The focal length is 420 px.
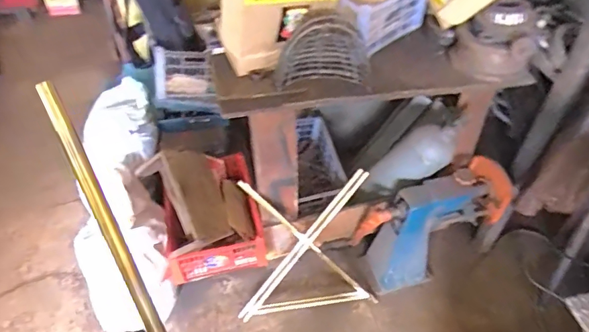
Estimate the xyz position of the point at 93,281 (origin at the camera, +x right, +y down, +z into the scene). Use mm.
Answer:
(-611, 350, 1286)

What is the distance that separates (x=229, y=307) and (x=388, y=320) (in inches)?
20.79

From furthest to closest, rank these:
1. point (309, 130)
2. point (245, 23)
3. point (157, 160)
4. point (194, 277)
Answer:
1. point (309, 130)
2. point (194, 277)
3. point (157, 160)
4. point (245, 23)

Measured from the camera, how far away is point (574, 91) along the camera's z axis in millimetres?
1104

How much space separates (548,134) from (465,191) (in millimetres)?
276

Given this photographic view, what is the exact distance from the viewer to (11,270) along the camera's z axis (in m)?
1.478

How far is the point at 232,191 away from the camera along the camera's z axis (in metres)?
1.411

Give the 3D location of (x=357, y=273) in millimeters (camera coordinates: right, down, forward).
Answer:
(231, 389, 1539)

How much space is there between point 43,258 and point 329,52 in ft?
4.069

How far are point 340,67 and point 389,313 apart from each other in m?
0.828

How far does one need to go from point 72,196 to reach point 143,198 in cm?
70.8

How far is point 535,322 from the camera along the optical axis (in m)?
1.392

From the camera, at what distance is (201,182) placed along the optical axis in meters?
1.358

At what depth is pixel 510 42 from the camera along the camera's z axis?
1.071 meters

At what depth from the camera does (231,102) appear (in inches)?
41.30

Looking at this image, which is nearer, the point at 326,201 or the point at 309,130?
the point at 326,201

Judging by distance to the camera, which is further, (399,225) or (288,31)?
(399,225)

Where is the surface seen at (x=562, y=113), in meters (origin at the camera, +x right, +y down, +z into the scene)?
(0.729, -0.143, 1.151)

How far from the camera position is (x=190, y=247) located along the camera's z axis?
3.986 ft

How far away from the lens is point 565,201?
118.8cm

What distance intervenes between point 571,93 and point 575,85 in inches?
1.03

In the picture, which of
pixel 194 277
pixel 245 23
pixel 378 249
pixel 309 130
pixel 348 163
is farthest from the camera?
pixel 348 163
